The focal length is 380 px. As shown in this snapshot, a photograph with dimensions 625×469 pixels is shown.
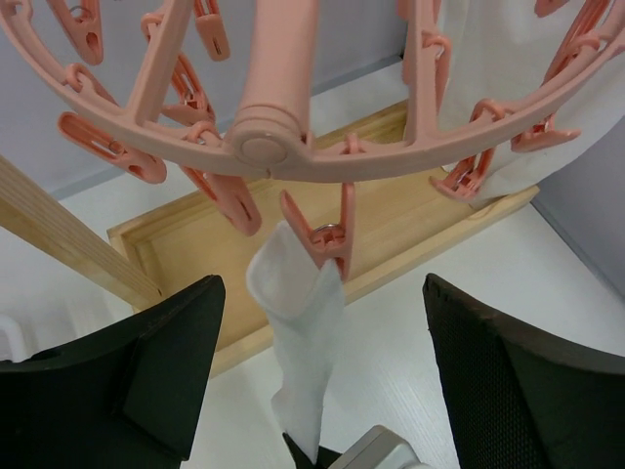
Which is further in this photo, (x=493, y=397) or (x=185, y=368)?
(x=185, y=368)

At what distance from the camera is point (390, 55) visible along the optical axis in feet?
2.418

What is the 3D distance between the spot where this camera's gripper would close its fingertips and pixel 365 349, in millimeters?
380

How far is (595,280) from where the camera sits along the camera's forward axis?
54.0cm

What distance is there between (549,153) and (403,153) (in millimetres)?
407

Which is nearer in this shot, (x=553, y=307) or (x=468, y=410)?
(x=468, y=410)

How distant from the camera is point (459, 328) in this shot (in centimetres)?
10.9

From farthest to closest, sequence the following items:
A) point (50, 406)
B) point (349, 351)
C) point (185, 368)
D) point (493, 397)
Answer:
1. point (349, 351)
2. point (185, 368)
3. point (493, 397)
4. point (50, 406)

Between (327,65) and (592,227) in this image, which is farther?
(327,65)

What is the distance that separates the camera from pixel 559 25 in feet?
1.174

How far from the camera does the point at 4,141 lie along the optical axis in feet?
1.665

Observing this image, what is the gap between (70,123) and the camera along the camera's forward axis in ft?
0.618

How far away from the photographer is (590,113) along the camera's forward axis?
0.396 metres

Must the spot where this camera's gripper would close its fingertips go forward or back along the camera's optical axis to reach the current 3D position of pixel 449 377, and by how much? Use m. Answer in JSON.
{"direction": "back", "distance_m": 0.032}

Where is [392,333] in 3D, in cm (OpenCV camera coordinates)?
(9.9, 13.2, 50.8)

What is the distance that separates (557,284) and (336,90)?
1.573 ft

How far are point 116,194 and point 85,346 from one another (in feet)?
1.933

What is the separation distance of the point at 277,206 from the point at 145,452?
1.657 ft

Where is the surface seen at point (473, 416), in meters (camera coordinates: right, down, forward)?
(0.041, 0.047, 0.099)

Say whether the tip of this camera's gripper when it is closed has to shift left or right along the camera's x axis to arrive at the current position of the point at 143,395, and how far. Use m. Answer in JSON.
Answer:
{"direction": "left", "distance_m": 0.041}

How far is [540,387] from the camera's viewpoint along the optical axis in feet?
0.220

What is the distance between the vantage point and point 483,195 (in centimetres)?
55.6

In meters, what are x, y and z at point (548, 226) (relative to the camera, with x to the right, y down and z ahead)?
(0.352, -0.013, 0.577)

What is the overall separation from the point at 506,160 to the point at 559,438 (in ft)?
1.689

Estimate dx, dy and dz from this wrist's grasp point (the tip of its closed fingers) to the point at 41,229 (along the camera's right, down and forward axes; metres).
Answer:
(-0.193, -0.023, 0.113)

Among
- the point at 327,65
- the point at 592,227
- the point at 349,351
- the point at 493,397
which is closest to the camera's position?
the point at 493,397

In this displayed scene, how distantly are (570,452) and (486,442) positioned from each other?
0.101ft
